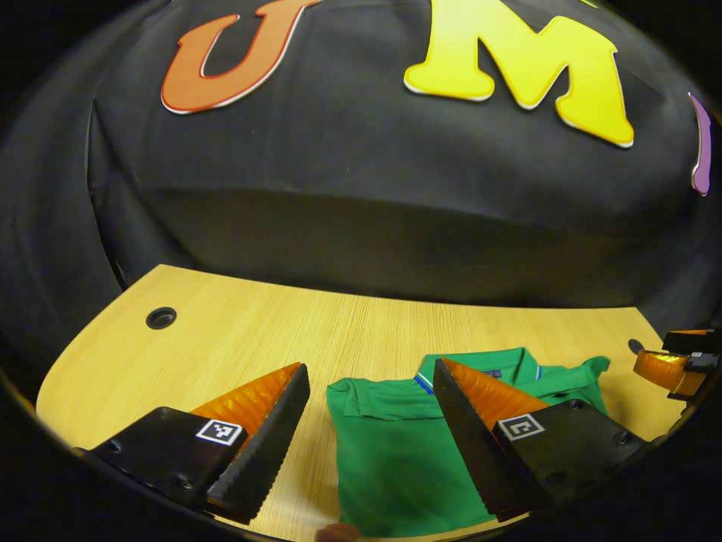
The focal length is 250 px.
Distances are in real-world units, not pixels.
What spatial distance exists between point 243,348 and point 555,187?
20.42 inches

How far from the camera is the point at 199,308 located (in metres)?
0.351

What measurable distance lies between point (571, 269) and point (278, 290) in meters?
0.545

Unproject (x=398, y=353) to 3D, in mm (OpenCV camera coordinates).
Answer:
(48, 123, 295)

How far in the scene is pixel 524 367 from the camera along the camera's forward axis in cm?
24.3

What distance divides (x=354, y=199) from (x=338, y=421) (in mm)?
319

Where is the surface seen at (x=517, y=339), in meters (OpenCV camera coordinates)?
(0.241, 0.121, 0.303)

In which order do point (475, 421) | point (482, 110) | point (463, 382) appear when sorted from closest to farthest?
point (475, 421) → point (463, 382) → point (482, 110)

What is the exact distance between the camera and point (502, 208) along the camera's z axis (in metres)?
0.296

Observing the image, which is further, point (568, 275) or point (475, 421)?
point (568, 275)

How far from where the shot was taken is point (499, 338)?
1.013 feet

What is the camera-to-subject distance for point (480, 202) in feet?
0.968

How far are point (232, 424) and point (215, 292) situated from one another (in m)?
0.397

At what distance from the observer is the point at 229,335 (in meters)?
0.310

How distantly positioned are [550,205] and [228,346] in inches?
20.68

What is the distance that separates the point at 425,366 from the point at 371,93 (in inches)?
15.68

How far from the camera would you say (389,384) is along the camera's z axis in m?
0.256

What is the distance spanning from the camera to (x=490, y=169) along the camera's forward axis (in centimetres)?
26.3

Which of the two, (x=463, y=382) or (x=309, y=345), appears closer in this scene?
(x=463, y=382)

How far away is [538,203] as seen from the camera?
27.3cm

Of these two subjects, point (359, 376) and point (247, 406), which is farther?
point (359, 376)

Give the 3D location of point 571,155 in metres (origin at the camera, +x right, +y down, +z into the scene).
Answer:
(0.297, -0.195, 0.206)

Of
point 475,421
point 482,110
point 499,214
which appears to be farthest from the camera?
point 499,214
